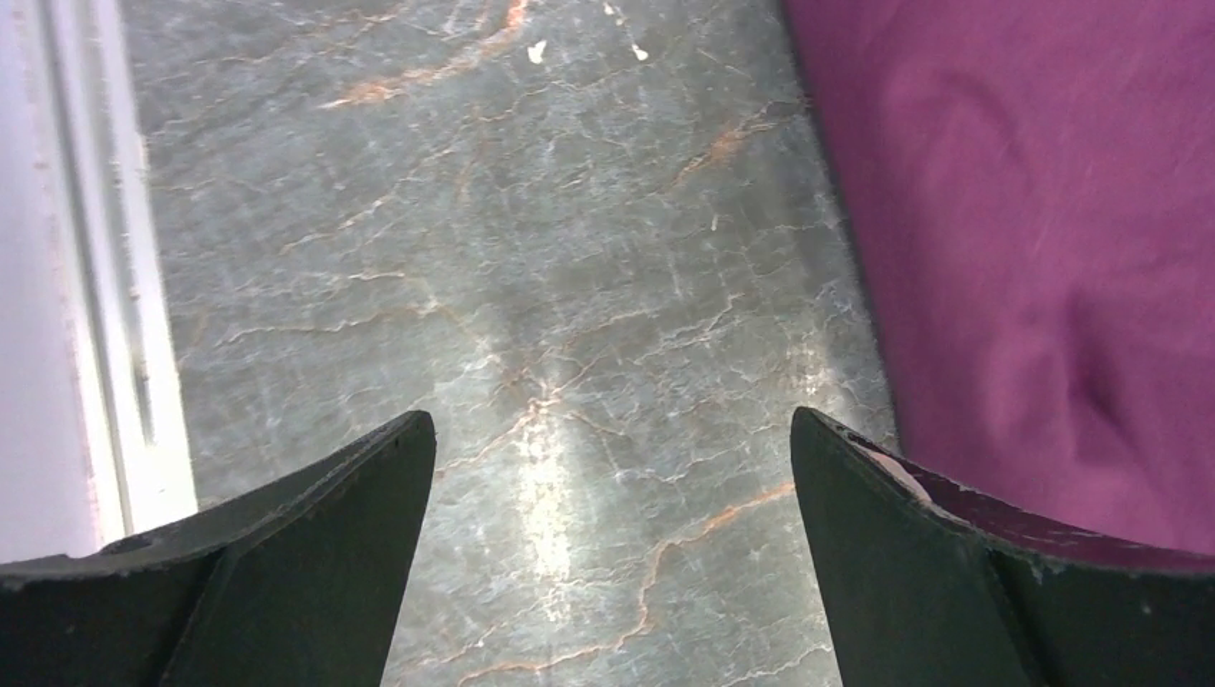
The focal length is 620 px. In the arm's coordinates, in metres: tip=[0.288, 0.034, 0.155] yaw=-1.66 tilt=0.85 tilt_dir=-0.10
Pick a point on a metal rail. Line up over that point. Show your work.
Metal rail: at (101, 286)
Where the gripper would land: (606, 373)
Gap right in the image ≈ -0.261 m
Gap up in the image ≈ 0.044 m
Image right, in the arm's axes = (cos(yaw), sin(yaw)) = (cos(-1.66), sin(-1.66)) = (-0.089, -0.996)
Image up, in the arm's axes = (-sin(yaw), cos(yaw)) = (0.996, -0.089)
Move = gap right × image right + gap up × image up = -0.261 × (-0.089, -0.996) + 0.044 × (0.996, -0.089) = (0.067, 0.256) m
New position = tip + move = (0.288, 0.034) + (0.067, 0.256) = (0.355, 0.290) m
Distance to move = √(0.067² + 0.256²) = 0.265 m
Lined up to begin with (within 0.02 m)? 0.265 ≥ 0.02, so no
